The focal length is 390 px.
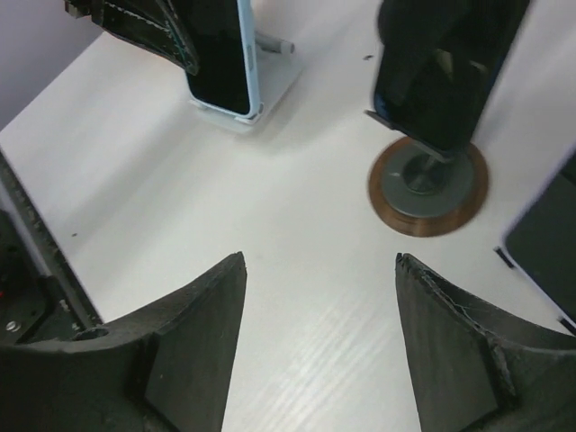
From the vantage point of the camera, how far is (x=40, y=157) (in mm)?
540

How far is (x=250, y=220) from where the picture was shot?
355mm

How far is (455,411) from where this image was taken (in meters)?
0.08

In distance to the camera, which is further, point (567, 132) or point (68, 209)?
point (68, 209)

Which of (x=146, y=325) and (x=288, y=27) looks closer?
(x=146, y=325)

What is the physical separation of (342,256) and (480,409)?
237 mm

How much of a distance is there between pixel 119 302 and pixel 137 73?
0.32 metres

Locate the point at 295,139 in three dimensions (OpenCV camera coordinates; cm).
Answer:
(0.8, -7.3, 37.5)

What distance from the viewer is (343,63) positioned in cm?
39.3

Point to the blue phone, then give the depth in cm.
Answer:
(223,54), 31.0 cm

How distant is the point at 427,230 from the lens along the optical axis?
27.9 cm

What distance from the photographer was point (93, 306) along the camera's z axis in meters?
0.39

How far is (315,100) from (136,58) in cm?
30.4

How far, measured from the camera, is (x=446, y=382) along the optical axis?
84 millimetres

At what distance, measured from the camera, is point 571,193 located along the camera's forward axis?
0.569ft

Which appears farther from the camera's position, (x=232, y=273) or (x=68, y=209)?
(x=68, y=209)

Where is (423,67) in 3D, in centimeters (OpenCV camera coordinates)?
(7.7, -8.4, 21.4)

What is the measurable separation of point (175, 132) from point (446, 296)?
408 millimetres
